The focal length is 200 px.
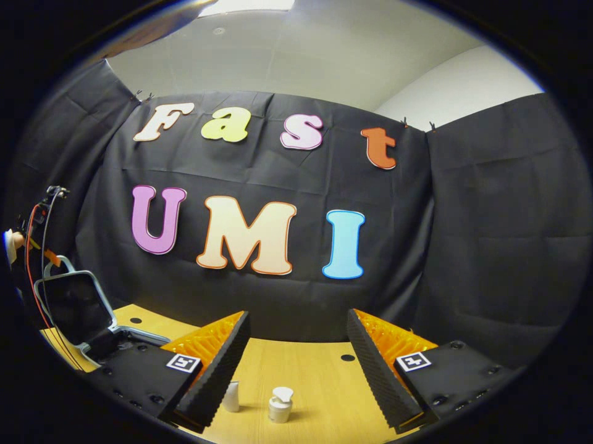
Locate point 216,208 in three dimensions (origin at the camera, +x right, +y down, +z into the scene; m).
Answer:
(-0.313, -0.063, 0.732)

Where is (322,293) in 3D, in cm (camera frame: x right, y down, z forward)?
(10.1, 31.5, 71.5)

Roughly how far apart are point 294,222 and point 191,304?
58.5cm

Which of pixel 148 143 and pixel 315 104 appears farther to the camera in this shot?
pixel 315 104

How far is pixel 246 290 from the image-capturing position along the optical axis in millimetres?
697

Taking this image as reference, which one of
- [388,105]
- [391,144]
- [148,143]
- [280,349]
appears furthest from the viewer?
[388,105]

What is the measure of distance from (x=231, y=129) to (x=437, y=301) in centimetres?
133.0

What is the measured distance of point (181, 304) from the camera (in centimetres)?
66.5

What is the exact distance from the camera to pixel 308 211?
31.08 inches

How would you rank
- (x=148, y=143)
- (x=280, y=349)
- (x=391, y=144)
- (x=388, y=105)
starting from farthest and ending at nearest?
(x=388, y=105), (x=391, y=144), (x=148, y=143), (x=280, y=349)

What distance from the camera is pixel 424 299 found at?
0.734 meters

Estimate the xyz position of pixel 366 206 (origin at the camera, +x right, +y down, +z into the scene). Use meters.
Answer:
(0.308, -0.077, 0.831)

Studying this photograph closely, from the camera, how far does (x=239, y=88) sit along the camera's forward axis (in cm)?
217.4

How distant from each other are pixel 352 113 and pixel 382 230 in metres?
0.787

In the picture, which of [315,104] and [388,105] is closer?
[315,104]

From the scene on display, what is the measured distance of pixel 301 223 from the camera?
77.2 centimetres

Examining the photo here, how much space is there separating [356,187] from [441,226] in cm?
49.3

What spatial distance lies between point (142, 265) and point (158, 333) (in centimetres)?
34.2

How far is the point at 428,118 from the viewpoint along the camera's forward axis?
55.28 inches

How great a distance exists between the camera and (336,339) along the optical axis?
697 millimetres

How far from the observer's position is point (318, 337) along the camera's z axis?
69.3cm

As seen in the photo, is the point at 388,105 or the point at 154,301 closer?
the point at 154,301

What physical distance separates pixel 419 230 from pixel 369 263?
0.360 m
